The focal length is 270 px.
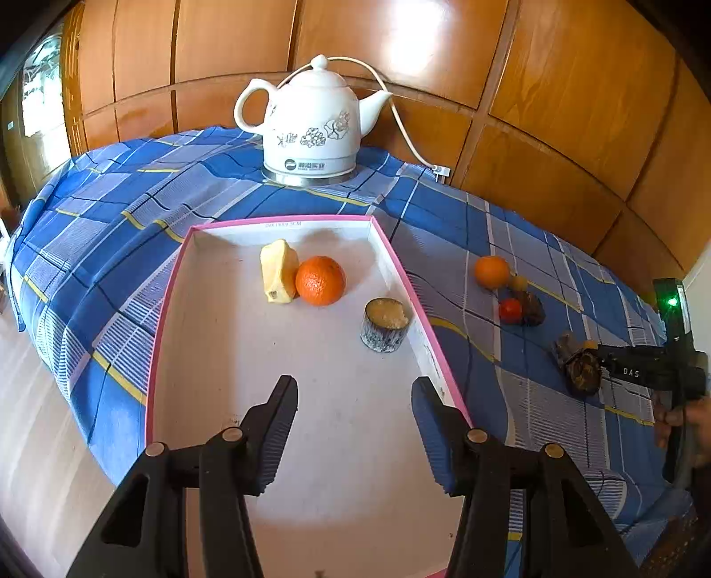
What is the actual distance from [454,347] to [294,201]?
260 millimetres

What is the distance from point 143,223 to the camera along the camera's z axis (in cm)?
26.6

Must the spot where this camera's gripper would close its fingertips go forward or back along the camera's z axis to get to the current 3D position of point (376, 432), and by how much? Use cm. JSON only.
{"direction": "forward", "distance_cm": 3.3}

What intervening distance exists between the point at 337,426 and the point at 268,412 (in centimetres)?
8.7

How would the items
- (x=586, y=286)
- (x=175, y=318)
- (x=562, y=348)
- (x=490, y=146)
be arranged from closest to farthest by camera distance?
(x=175, y=318) → (x=562, y=348) → (x=586, y=286) → (x=490, y=146)

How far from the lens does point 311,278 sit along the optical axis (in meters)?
0.198

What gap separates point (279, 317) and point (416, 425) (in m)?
0.129

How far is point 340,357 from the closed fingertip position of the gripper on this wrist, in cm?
6.5

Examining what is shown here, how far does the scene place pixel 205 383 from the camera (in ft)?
0.537

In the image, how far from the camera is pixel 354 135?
1.091ft

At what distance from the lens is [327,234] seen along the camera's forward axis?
0.272 m

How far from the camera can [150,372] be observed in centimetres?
13.1

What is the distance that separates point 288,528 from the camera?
11.6 centimetres

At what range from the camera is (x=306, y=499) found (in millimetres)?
130

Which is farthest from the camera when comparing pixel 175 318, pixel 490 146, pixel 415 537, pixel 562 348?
pixel 490 146

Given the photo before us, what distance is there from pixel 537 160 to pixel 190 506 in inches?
26.11

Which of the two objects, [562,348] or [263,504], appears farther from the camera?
[562,348]

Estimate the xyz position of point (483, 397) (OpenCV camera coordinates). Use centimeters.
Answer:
(9.5, 6.4, 17.7)

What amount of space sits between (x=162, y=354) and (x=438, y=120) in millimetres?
540

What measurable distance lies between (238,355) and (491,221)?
42.3 cm

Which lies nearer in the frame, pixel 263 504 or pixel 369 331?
pixel 263 504

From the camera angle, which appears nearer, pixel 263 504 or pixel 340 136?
pixel 263 504

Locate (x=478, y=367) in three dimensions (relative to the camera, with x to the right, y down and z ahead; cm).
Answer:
(9.7, 4.4, 19.3)

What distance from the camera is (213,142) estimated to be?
47.2cm

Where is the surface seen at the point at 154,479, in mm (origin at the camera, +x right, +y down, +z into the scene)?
(-55, 47, 50)

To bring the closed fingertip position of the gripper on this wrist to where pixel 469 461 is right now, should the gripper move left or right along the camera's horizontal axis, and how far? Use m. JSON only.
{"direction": "right", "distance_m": 0.035}

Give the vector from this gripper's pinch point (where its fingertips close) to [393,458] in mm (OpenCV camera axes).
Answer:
(25, 59, 23)
